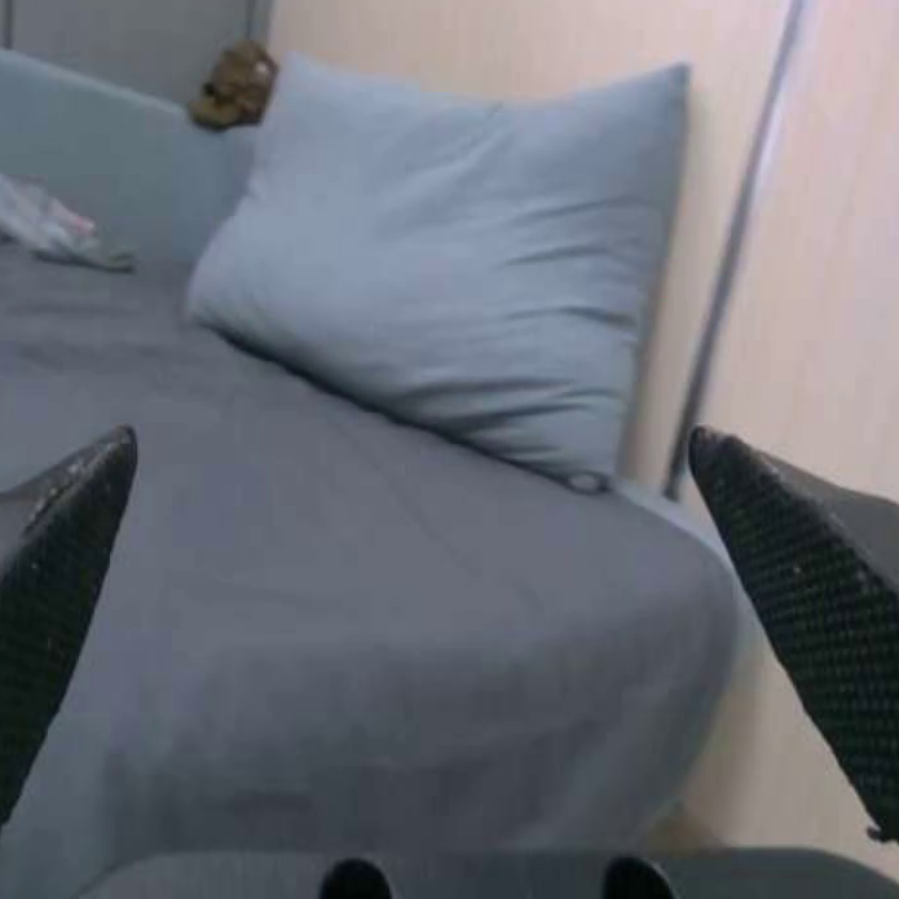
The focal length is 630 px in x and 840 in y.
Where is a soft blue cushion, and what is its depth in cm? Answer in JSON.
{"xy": [446, 256], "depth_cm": 82.2}
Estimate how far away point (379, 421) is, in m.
0.779
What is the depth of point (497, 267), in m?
0.799
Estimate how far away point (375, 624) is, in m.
0.378
